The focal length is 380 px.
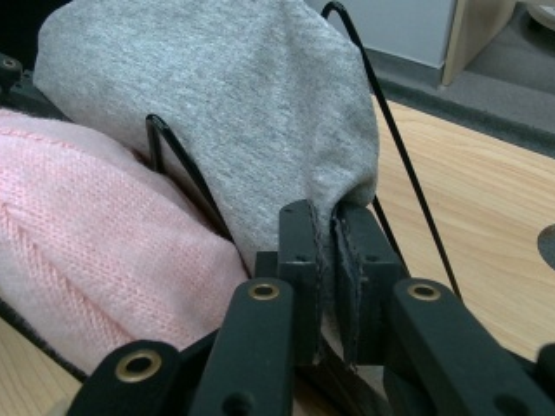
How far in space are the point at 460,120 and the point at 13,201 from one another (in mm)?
1335

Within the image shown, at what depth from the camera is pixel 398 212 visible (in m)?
0.300

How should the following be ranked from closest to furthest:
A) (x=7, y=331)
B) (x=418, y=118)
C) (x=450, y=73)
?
(x=7, y=331) < (x=418, y=118) < (x=450, y=73)

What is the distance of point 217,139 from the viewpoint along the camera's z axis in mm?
130

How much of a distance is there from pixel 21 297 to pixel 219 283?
0.045 metres

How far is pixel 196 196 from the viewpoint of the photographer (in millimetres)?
138

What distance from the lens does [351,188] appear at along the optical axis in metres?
0.106

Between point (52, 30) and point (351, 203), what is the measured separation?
0.506 ft

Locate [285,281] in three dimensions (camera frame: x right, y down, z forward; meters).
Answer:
(0.002, 0.014, 0.073)

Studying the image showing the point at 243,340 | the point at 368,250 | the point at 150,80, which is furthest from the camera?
the point at 150,80

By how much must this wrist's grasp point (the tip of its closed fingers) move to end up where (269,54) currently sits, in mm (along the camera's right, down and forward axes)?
(-16, -65, 31)

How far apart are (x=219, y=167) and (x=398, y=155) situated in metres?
0.253

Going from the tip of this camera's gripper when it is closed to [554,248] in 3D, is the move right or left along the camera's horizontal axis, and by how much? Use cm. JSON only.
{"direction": "right", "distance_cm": 18.4}

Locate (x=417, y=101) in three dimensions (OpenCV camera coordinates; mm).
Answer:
(491, -375, 1305)

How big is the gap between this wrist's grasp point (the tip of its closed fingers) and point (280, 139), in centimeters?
3.4

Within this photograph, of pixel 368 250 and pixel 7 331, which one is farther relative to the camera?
pixel 7 331

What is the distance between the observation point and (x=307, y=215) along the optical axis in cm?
9.8

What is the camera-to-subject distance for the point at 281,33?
0.470ft

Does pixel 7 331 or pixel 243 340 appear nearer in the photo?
pixel 243 340

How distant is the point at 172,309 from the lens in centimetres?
7.8

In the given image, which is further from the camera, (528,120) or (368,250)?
(528,120)

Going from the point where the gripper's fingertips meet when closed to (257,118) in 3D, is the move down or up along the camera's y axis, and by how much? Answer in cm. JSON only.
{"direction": "up", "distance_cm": 3.8}

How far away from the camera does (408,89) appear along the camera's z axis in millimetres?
1361

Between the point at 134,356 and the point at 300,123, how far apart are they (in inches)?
3.47

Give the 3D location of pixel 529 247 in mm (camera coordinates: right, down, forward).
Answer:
(181, 28, 262)

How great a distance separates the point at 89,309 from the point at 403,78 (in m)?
1.500

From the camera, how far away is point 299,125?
124mm
